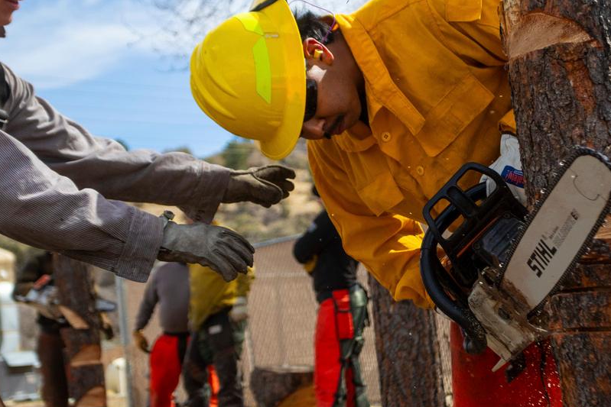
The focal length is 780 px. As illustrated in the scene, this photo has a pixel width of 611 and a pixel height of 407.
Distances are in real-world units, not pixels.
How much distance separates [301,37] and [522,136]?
0.96m

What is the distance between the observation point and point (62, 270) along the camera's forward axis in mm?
6535

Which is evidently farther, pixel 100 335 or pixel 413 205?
pixel 100 335

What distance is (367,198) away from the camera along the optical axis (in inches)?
111

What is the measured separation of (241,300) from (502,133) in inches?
183

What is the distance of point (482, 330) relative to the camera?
218cm

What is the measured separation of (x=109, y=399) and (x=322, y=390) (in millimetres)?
7947

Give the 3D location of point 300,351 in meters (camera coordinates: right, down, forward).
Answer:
(-0.06, 1.61, 8.48)

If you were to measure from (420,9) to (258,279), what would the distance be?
20.6 ft

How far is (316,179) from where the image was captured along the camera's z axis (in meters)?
3.09

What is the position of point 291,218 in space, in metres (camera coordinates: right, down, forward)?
(-0.58, 0.61, 32.71)

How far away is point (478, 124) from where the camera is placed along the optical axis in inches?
102

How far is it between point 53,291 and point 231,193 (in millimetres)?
4393

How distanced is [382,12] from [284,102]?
45cm

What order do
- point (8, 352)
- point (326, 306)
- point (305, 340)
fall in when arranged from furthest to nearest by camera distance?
point (8, 352) → point (305, 340) → point (326, 306)

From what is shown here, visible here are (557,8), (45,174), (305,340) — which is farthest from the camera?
(305,340)

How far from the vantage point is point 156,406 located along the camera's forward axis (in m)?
6.75

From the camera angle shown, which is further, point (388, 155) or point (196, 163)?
point (196, 163)

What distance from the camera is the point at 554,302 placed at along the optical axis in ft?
6.45

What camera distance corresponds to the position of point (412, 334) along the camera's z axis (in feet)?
14.5

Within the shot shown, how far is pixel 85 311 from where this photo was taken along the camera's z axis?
6.46 meters

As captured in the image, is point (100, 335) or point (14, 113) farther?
point (100, 335)

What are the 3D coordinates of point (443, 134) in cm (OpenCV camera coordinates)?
(46, -23, 259)
